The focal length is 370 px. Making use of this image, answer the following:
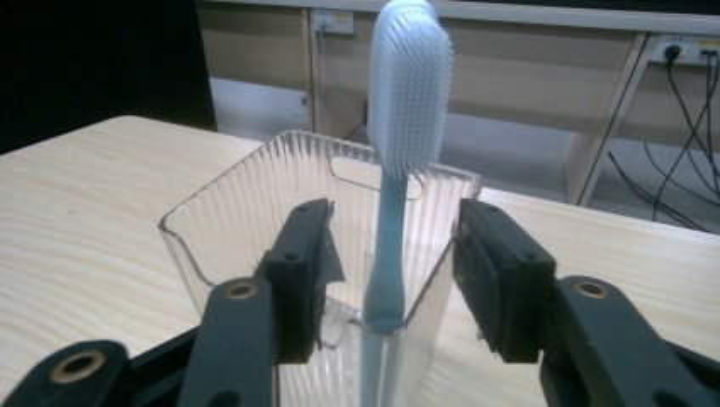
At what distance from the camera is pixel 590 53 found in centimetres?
115.7

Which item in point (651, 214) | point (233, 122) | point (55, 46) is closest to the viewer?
point (55, 46)

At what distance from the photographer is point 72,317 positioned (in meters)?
0.237

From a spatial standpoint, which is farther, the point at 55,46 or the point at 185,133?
the point at 55,46

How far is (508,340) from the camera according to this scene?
7.5cm

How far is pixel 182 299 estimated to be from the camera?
0.252 metres

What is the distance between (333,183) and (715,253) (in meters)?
0.325

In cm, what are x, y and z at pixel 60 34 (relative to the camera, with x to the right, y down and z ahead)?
(-87.2, -49.2, 106.8)

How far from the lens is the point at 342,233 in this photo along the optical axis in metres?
0.224

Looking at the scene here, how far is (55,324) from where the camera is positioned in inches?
9.14

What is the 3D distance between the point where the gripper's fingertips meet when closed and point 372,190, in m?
0.087

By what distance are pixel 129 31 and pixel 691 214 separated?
212.0 centimetres

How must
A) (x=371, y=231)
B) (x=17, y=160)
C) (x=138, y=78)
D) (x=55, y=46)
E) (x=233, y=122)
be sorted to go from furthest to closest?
(x=233, y=122) → (x=138, y=78) → (x=55, y=46) → (x=17, y=160) → (x=371, y=231)

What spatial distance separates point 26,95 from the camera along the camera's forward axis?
103.6 cm

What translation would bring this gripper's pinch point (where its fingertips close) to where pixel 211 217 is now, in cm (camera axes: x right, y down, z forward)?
(-7.7, 0.0, 5.7)

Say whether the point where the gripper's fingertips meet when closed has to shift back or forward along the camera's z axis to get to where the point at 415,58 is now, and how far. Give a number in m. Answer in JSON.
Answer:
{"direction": "back", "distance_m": 0.032}

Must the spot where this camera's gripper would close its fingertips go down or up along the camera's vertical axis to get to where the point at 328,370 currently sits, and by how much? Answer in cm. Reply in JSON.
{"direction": "down", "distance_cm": 5.2}

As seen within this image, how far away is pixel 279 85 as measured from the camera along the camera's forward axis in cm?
166.2

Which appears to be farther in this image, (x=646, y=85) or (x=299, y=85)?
(x=299, y=85)

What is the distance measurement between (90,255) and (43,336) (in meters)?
0.076

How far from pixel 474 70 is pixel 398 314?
136.4cm

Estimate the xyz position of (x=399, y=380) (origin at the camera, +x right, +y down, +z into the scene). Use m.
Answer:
(0.014, 0.063, 0.130)

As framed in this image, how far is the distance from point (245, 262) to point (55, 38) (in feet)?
4.248

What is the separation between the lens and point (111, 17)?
1.147m

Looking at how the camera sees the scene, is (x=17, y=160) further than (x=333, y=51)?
No

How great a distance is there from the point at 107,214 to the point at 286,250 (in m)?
0.334

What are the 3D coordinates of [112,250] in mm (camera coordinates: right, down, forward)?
(-197, 38, 293)
